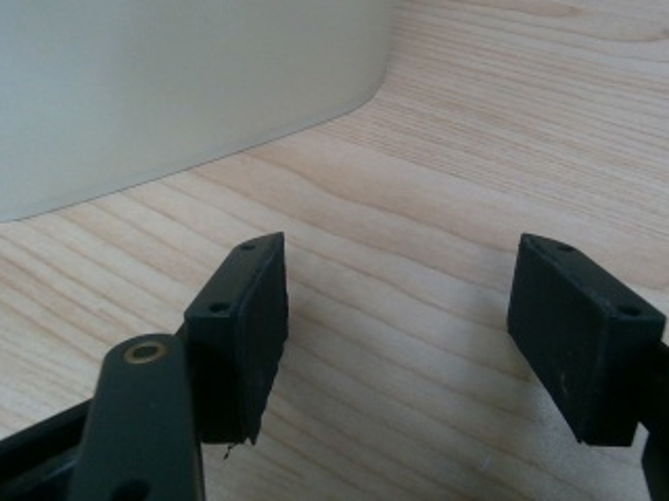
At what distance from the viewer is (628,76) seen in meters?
0.146

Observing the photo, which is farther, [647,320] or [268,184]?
[268,184]

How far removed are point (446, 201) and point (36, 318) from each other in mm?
110

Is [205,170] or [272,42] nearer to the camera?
[272,42]

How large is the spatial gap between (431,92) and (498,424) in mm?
103

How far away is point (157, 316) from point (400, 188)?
0.238 ft

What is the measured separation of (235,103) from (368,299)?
6.4cm

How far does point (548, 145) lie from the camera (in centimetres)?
13.4

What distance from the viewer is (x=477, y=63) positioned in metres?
0.153

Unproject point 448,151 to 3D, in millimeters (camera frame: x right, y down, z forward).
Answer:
(34, -30, 135)

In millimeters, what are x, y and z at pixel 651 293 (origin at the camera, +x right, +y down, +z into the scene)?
(79, 11, 109)

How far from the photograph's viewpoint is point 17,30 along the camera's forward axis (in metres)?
0.089

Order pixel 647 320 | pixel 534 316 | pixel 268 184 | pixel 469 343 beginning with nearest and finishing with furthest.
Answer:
pixel 647 320, pixel 534 316, pixel 469 343, pixel 268 184

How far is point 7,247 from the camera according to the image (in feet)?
0.415

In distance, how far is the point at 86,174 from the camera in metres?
0.124

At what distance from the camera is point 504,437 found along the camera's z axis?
9.5 centimetres

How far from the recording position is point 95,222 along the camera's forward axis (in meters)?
0.129

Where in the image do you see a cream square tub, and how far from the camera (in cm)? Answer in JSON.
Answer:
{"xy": [120, 94], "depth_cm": 10.9}
